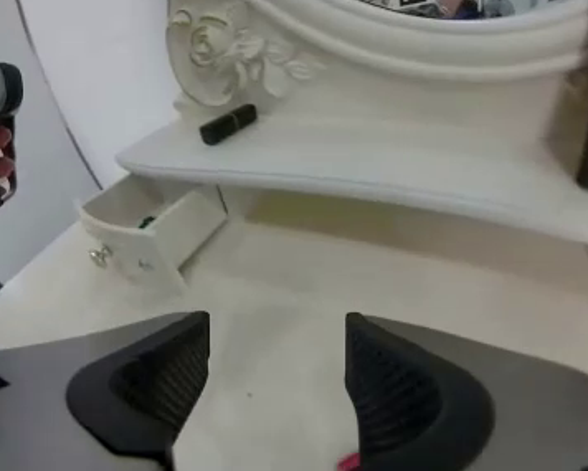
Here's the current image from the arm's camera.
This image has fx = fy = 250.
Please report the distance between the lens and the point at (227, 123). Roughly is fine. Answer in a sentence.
The depth is 10 inches.
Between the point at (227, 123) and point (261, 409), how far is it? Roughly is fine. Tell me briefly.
Roughly 10 inches.
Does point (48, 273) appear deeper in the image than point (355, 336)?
yes
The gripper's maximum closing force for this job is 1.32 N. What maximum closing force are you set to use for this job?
The maximum closing force is set to 1.32 N.
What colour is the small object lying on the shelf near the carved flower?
Mostly black
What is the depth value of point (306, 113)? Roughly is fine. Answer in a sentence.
That's 10 inches.
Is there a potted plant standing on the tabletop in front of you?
No, there is no potted plant on the tabletop.
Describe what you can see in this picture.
Your two dark gripper fingers are over a white dressing table with a raised shelf, a small open drawer on the left, a carved mirror frame and a small black object on the shelf.
